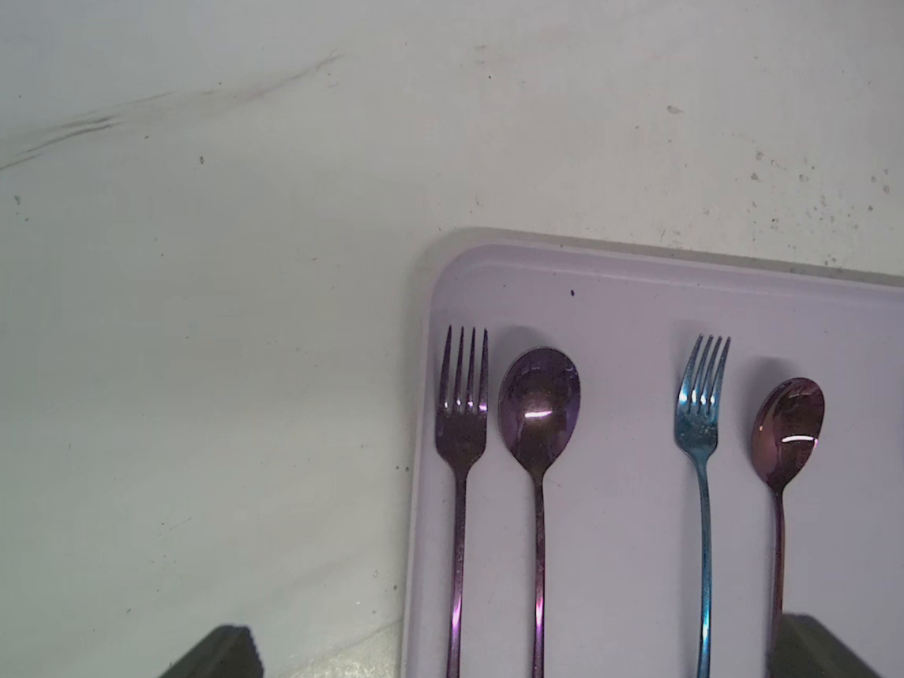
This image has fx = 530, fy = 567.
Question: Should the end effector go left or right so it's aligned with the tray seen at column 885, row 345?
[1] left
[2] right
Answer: [2] right

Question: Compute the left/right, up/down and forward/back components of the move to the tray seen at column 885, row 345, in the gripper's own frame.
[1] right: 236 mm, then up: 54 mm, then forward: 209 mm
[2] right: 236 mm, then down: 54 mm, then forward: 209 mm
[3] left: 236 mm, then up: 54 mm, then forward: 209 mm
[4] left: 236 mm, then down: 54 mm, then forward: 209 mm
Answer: [2] right: 236 mm, then down: 54 mm, then forward: 209 mm

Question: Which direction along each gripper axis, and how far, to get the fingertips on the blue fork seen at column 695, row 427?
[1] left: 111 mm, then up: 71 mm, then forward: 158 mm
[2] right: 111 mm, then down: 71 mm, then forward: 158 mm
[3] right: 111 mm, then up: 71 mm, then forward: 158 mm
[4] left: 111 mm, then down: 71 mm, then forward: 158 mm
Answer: [2] right: 111 mm, then down: 71 mm, then forward: 158 mm

